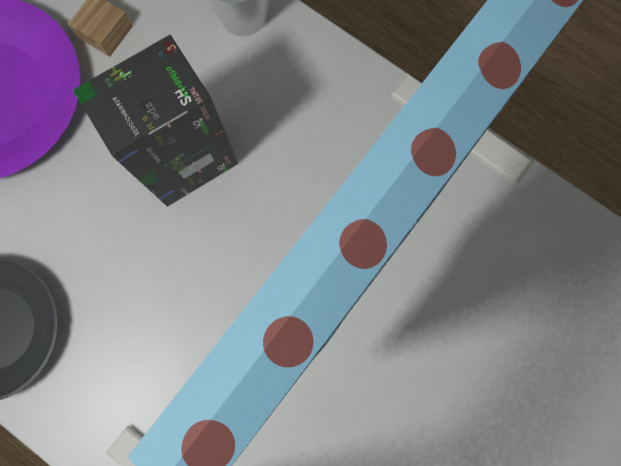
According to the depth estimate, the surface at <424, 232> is 58.4 cm from the camera.
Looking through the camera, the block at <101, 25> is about 59.6 cm away.
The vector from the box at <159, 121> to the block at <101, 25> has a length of 24.0 cm.
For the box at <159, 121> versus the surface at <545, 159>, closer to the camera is the box at <159, 121>.
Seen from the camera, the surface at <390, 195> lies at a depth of 15.4 cm.
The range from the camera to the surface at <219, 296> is 57.2 cm.
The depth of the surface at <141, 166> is 46.8 cm.
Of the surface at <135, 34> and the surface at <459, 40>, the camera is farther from the surface at <135, 34>.
